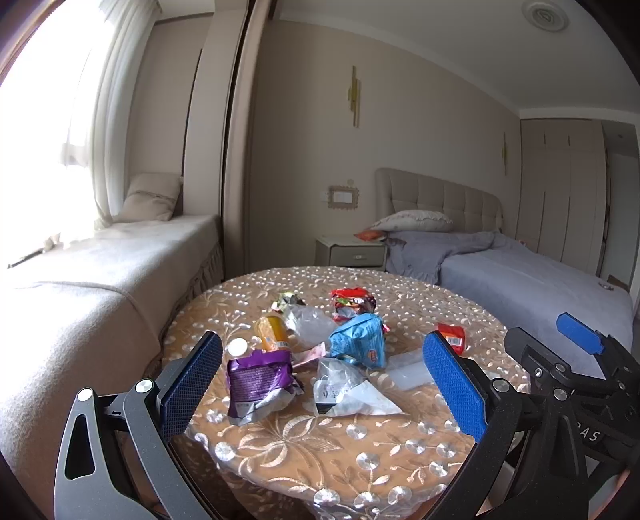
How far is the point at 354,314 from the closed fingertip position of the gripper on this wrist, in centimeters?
27.1

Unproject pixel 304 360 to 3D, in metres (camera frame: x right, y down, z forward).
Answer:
(-0.026, 0.142, 0.360)

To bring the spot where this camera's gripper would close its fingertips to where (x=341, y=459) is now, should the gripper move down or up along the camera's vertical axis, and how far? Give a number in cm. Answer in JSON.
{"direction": "down", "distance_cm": 16.2}

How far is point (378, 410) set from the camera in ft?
0.858

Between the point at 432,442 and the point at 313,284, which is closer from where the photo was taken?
the point at 432,442

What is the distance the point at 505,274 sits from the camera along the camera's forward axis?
40.48 inches

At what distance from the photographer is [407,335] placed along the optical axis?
1.449ft

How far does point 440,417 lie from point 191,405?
0.297m

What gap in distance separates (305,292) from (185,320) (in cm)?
30.1

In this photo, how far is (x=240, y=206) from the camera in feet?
3.941

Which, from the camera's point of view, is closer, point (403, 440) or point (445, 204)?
point (403, 440)

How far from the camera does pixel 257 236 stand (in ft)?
6.012

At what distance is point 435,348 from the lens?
10.3cm

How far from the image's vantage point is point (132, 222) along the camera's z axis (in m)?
1.012

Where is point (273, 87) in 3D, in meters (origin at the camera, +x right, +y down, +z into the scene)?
(-0.368, -1.396, 1.507)

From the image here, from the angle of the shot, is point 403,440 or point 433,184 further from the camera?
point 433,184

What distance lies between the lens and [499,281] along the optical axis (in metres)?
0.932

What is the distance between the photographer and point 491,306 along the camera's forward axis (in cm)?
92.3

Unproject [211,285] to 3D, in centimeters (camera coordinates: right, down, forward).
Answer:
(-43.2, 6.8, 90.5)

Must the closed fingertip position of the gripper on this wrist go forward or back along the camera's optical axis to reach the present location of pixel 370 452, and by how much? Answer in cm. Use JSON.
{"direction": "forward", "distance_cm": 7.4}

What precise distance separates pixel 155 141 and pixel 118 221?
1.855 feet

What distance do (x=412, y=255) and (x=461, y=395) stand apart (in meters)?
1.523

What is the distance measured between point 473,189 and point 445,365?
280.2 centimetres

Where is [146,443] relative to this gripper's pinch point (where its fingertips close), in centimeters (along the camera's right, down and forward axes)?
(-4.6, 1.1, -9.1)

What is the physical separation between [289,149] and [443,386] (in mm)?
1894

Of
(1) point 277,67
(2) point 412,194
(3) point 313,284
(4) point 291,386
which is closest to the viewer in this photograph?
(4) point 291,386

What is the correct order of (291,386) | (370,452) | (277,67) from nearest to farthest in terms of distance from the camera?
1. (370,452)
2. (291,386)
3. (277,67)
